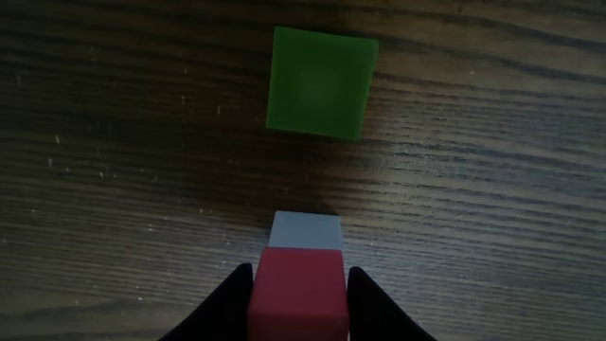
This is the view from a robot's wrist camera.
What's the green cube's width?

Around 2.5 centimetres across.

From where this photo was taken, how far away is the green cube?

The green cube sits about 7.7 centimetres away.

